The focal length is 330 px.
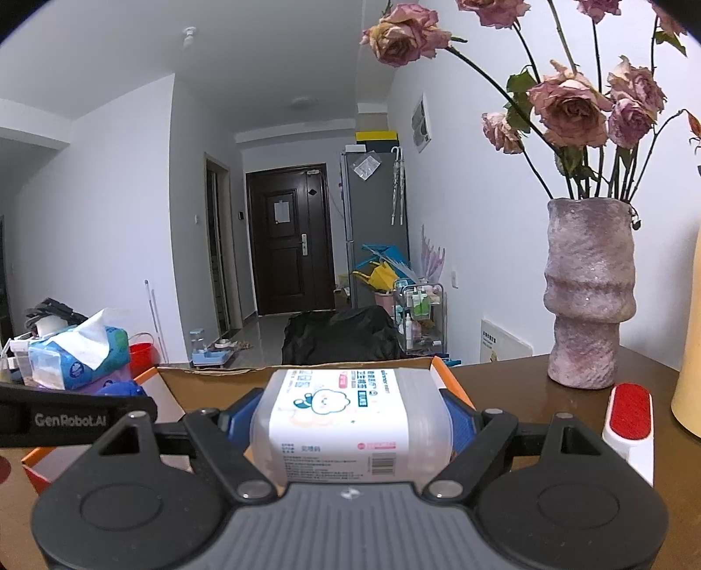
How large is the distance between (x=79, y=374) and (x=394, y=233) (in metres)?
2.802

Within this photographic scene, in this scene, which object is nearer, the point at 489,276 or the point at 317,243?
the point at 489,276

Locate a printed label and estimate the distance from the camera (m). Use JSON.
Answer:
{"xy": [345, 425], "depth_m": 0.112}

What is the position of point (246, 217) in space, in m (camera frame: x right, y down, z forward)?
(-1.534, -1.432, 4.404)

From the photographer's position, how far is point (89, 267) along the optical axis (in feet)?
7.467

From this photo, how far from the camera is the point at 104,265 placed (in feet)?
7.513

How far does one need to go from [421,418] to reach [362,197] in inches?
113.60

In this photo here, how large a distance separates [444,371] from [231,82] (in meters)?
3.509

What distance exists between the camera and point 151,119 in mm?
2077

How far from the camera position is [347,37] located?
78.15 inches

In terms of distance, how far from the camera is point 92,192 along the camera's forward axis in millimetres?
2145

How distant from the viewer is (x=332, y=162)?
4.290 metres

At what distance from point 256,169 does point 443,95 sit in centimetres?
352.4

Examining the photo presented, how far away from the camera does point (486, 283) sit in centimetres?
131.8

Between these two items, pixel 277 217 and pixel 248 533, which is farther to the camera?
pixel 277 217

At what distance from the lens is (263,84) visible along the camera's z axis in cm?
269.1

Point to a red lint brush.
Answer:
[631, 416]

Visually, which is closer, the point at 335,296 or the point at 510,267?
the point at 510,267

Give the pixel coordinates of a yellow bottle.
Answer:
[690, 351]

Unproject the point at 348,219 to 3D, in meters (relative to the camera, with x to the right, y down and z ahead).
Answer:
(-0.027, -0.865, 2.823)
